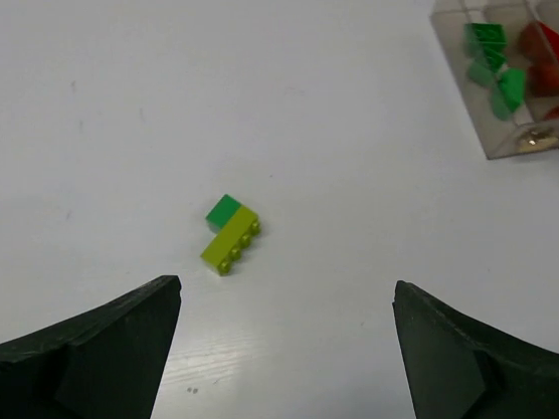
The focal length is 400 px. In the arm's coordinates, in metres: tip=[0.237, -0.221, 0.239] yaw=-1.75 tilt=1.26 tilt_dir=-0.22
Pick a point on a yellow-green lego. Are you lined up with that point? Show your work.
Yellow-green lego: pixel (241, 228)
Going straight down, the gripper lands at: (267, 354)
Error right in the picture: about -0.028 m
Error up in the picture: about 0.109 m
Picture right, in the arm's axes = (cos(yaw), sin(yaw)) = (cos(-1.75), sin(-1.75)) = (-0.178, -0.984)
Picture up, in the arm's axes = (-sin(yaw), cos(yaw)) = (0.984, -0.178)
Move = error right * picture right + error up * picture up = -0.028 * (-0.178, -0.984) + 0.109 * (0.984, -0.178) = (0.112, 0.008) m
New position = tip + move = (0.237, -0.221) + (0.112, 0.008) = (0.349, -0.213) m
Distance to move = sqrt(0.112^2 + 0.008^2) = 0.112 m
Lined up (within 0.02 m)? 0.112 >= 0.02, so no
